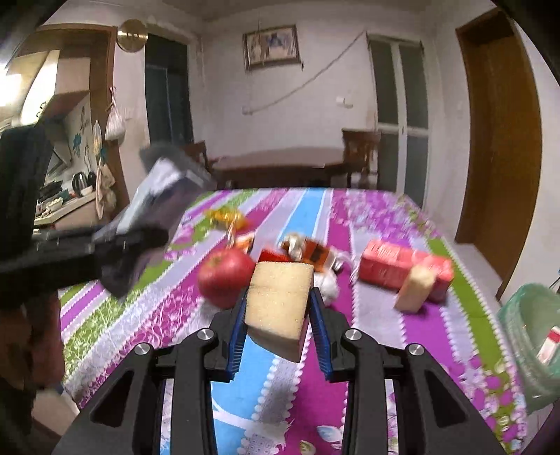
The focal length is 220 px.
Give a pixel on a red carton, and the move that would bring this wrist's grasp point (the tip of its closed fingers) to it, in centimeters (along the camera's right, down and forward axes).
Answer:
[403, 270], offset (14.7, 0.1, 9.8)

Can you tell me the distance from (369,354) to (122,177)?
5.327ft

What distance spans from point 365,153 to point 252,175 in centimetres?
132.6

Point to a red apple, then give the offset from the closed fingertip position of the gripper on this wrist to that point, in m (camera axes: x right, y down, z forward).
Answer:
[226, 278], offset (-0.054, 0.003, 0.077)

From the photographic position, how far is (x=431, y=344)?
15.7 centimetres

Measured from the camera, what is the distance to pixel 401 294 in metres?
0.208

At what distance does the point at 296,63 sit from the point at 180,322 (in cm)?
235.9

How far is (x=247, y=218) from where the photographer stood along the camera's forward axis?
19.82 inches

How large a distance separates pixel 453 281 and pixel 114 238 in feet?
1.237

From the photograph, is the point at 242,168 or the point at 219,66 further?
the point at 219,66

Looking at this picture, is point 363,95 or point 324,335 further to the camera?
point 363,95

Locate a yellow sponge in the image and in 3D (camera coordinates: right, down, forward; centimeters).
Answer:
(278,301), at (0.0, 2.7, 9.0)

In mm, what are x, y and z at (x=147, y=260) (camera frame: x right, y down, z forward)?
(-96, 16, 136)

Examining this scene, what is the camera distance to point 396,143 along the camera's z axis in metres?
1.877

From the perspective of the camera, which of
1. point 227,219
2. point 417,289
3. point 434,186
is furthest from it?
point 434,186

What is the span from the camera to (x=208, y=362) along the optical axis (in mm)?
60

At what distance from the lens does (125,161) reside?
115.5 centimetres

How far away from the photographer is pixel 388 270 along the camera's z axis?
0.238 metres

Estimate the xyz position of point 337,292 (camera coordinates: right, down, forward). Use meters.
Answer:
(0.059, 0.055, 0.210)

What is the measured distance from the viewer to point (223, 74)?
5.967 ft

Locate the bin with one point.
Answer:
(536,336)
